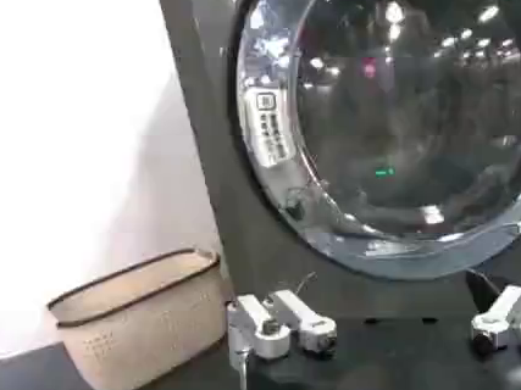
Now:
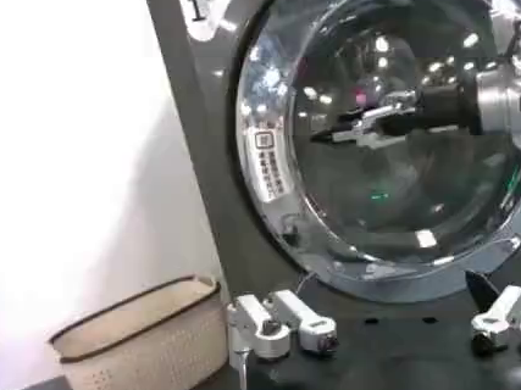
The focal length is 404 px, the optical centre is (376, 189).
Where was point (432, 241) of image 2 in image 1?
[439, 218]
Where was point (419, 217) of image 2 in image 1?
[425, 193]
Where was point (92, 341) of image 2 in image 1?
[90, 308]
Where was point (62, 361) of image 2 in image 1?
[60, 326]
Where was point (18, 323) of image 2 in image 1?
[20, 287]
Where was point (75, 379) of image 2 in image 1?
[72, 344]
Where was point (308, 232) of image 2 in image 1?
[311, 206]
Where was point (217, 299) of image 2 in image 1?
[217, 271]
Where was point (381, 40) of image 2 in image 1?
[394, 7]
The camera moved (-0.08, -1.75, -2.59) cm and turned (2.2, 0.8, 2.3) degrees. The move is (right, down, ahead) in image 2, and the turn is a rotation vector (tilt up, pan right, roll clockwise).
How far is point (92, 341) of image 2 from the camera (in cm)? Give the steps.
Match in image 1: (90, 308)
Lens distortion: small
With the camera's turn undone = (90, 308) rotated by (-2.2, -0.8, -2.3) degrees = (83, 338)
Parallax in x = 83 − 92 = -9 px, too small to triangulate
Depth ≈ 101.6 cm
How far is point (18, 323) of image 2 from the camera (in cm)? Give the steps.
Match in image 1: (20, 287)
Lens distortion: small
With the camera's turn undone = (20, 287) rotated by (-2.2, -0.8, -2.3) degrees = (11, 320)
Parallax in x = 11 − 18 = -7 px, too small to triangulate
Depth ≈ 121.0 cm
